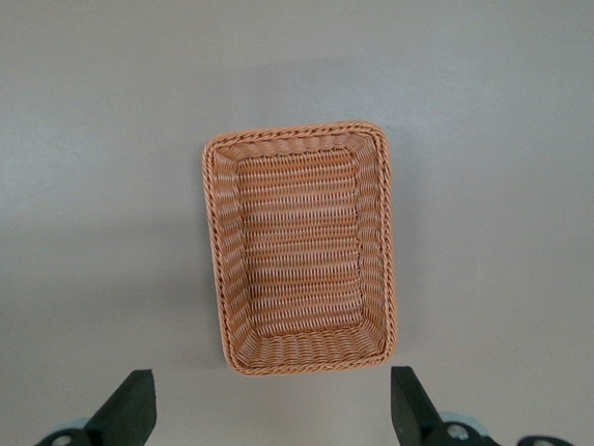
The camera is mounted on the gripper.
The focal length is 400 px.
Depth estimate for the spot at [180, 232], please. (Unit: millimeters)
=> Approximately 604 millimetres.
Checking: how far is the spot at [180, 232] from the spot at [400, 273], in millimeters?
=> Approximately 337 millimetres.
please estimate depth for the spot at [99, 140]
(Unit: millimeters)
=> Approximately 587 millimetres.
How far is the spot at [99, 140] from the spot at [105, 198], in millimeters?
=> Approximately 85 millimetres.
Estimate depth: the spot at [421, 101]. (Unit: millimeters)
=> Approximately 567 millimetres.
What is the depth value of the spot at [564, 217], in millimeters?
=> Approximately 586 millimetres.
